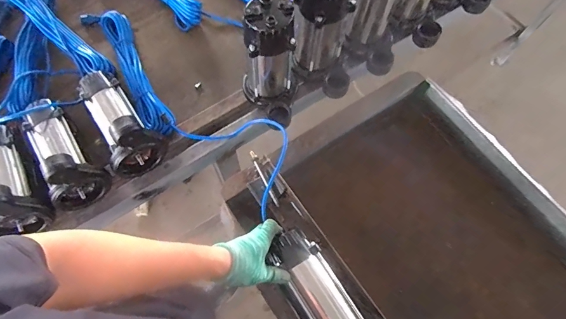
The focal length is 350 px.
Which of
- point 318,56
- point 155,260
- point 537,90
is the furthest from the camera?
point 537,90

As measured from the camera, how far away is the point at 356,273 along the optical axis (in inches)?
36.78

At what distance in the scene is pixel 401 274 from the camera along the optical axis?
35.48 inches

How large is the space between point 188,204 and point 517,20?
63.59 inches

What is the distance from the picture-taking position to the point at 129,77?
0.786m

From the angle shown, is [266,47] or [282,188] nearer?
[266,47]

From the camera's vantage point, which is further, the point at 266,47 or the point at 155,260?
the point at 266,47

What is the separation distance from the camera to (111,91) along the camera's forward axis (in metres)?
0.733

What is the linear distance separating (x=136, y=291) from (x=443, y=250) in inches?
28.44

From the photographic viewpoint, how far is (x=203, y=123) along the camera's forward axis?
0.807 m

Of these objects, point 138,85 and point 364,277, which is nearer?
point 138,85

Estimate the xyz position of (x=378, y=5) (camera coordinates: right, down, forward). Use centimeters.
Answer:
(18.9, -31.4, 77.7)

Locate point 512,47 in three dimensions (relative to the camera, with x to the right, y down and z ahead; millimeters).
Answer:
(1061, -521, 1848)

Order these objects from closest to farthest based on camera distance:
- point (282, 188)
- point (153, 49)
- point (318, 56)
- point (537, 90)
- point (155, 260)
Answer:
point (155, 260) → point (282, 188) → point (318, 56) → point (153, 49) → point (537, 90)

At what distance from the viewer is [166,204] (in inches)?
59.08

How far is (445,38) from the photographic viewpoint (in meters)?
1.653

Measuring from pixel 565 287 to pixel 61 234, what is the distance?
0.935 metres

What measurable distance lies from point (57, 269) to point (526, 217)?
0.867 metres

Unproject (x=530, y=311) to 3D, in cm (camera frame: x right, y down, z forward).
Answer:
(52.2, 32.9, 81.1)

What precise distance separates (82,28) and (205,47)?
0.348 metres

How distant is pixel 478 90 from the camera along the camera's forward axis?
77.52 inches

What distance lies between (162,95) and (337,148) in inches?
18.60

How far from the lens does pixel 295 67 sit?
84.9 centimetres
